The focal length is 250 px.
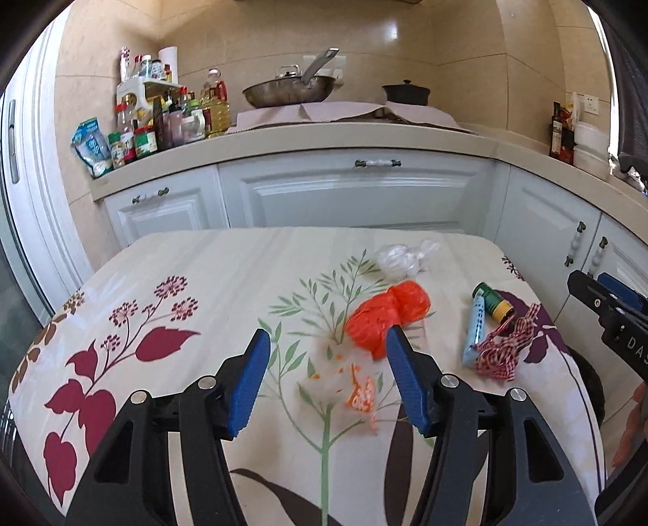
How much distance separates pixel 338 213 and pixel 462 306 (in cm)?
44.2

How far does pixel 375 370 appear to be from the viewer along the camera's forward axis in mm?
192

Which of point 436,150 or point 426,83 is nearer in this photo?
point 436,150

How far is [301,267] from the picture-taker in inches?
12.73

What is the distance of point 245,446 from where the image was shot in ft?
0.45

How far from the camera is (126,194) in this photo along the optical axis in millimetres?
474

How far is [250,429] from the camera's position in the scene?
14.9 centimetres

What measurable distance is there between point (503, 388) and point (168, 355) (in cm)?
31.4

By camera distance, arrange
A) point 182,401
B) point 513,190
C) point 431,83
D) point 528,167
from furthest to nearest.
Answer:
point 431,83 → point 513,190 → point 528,167 → point 182,401

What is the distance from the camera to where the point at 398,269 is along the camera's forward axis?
0.900ft

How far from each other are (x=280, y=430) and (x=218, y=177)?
54.9 centimetres

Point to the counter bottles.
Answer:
(161, 121)

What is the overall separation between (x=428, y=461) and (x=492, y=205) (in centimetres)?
79.1

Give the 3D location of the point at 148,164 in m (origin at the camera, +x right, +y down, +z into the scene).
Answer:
(-0.443, -0.265, 0.449)

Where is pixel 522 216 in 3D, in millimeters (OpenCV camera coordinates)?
(556, -158, 537)

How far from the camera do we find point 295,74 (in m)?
0.60

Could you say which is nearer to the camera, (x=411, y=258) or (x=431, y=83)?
(x=411, y=258)

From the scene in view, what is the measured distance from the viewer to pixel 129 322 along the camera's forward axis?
0.775 feet
